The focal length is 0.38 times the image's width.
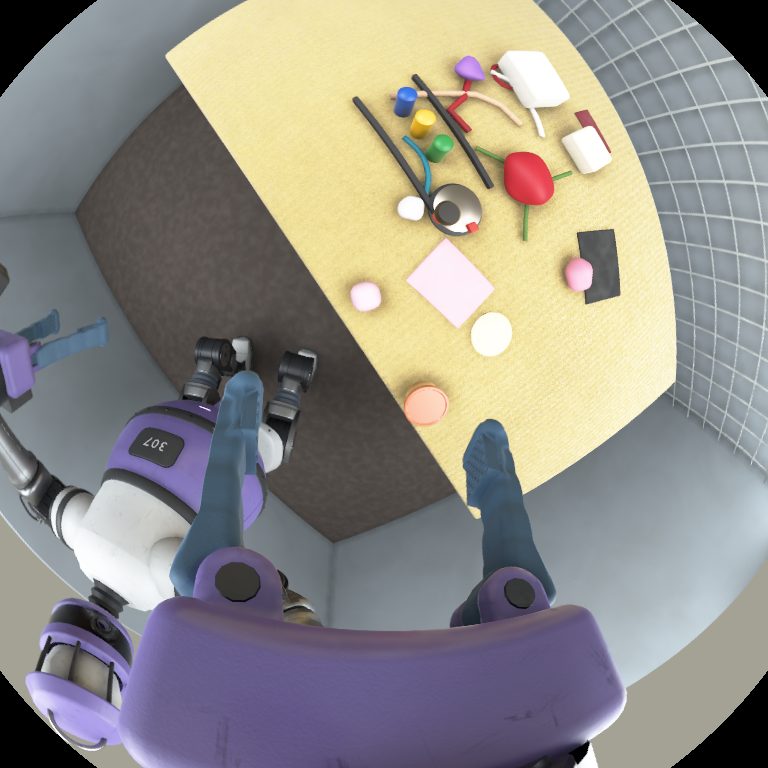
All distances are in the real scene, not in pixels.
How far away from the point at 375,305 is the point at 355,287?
0.050 metres

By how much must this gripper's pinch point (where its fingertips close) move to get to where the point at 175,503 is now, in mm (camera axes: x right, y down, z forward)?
(-354, 189, 244)

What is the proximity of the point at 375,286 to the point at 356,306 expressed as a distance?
51 mm

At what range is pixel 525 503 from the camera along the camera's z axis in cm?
144.6

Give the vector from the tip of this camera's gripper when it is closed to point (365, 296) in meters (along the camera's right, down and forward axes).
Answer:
(-0.027, -0.176, 0.371)

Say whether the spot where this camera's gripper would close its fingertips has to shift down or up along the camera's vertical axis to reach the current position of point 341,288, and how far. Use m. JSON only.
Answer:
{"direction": "up", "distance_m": 0.204}

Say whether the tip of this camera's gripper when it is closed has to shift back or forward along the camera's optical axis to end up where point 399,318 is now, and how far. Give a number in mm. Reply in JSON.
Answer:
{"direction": "forward", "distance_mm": 437}

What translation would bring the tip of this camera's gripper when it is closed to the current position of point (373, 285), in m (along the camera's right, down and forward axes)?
(-0.013, -0.197, 0.371)

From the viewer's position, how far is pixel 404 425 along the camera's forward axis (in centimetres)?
155.9

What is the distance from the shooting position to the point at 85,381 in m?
0.800

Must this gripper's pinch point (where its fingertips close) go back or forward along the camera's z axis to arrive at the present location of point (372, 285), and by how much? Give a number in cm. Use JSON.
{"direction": "forward", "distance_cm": 37.0}

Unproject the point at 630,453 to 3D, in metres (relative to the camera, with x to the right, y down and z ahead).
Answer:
(1.434, 0.404, 1.216)

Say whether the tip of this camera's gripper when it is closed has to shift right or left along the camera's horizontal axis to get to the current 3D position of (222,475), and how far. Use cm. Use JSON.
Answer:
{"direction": "left", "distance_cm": 3.8}

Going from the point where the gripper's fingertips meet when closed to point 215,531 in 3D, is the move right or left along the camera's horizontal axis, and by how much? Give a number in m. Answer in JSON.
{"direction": "left", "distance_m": 0.032}

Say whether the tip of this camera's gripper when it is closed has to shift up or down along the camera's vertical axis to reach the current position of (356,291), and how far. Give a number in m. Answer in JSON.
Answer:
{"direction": "up", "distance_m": 0.186}

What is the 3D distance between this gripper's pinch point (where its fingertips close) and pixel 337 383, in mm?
1314

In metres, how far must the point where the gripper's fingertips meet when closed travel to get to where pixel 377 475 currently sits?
1.657

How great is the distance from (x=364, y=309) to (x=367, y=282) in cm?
5.1

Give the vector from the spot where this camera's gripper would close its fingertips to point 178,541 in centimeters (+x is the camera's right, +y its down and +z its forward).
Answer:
(-32.8, 23.9, 20.3)

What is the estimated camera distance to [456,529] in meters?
1.573
